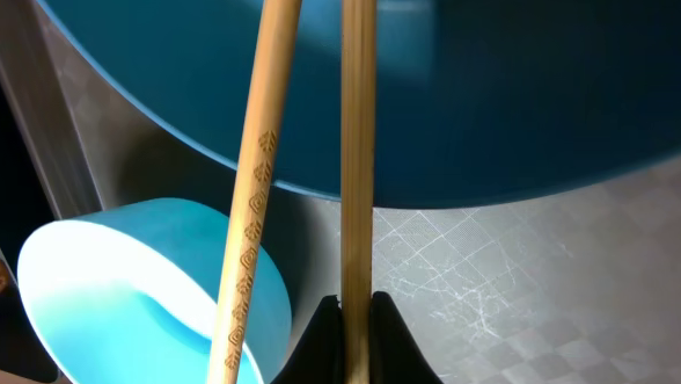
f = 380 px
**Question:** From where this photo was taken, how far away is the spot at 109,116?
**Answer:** 0.169 metres

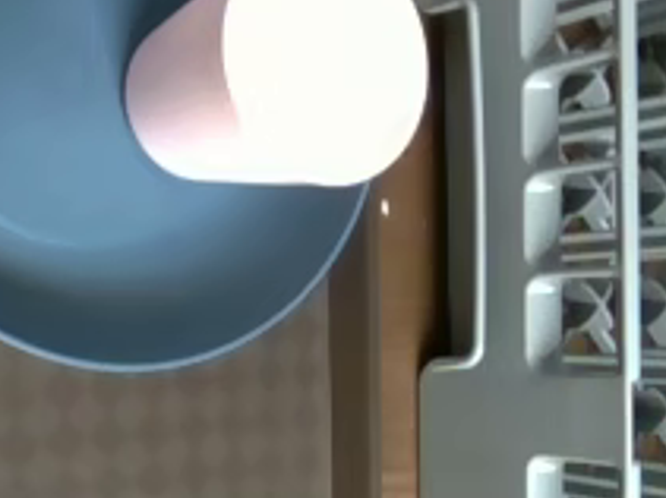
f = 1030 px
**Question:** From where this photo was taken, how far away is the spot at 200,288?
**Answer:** 0.356 metres

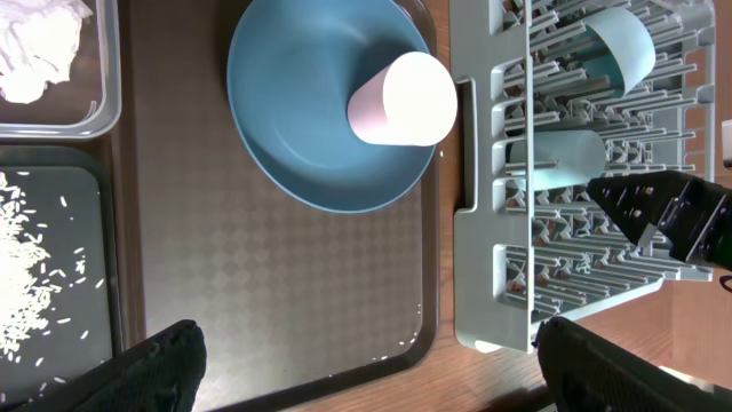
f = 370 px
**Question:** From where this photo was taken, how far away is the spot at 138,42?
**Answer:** 0.276 metres

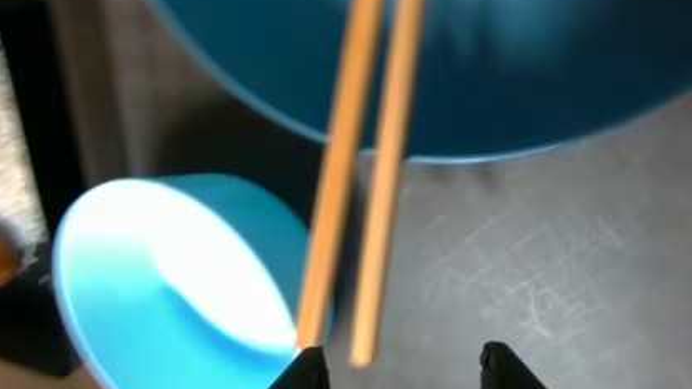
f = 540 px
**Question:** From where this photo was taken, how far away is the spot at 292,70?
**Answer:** 0.167 metres

